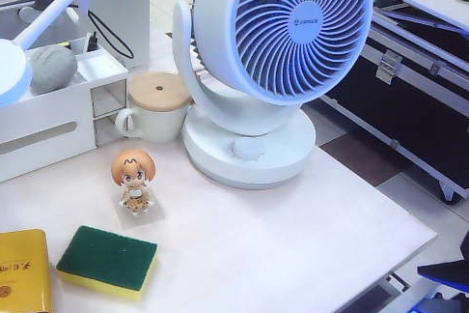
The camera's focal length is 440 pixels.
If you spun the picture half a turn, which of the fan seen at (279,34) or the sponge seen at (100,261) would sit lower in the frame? the fan
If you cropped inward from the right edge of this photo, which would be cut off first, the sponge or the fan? the fan
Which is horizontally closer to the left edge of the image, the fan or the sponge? the sponge
